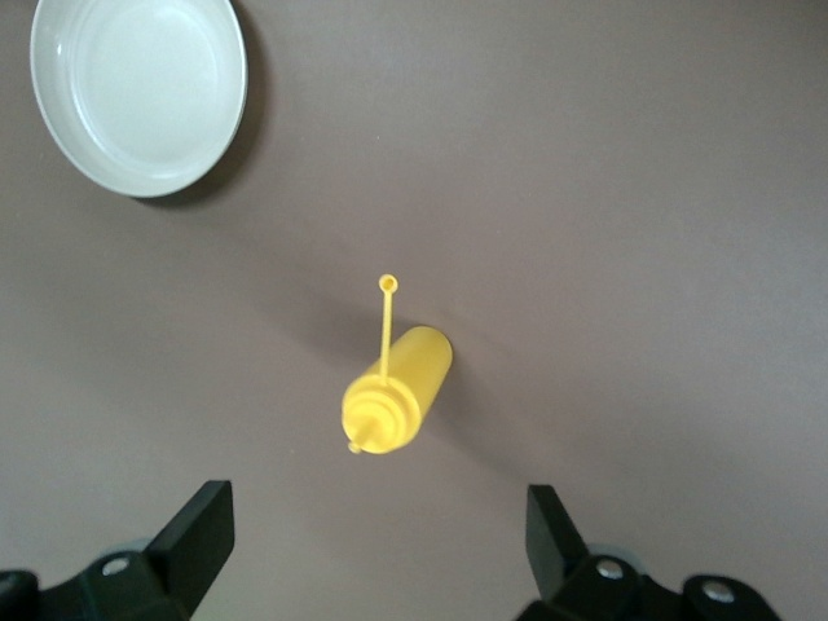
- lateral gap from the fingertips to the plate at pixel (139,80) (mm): left by 226
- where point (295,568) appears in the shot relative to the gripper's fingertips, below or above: below
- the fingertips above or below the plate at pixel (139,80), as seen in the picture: below
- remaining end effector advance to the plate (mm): 293
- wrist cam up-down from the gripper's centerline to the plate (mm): up by 227
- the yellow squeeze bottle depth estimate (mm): 279
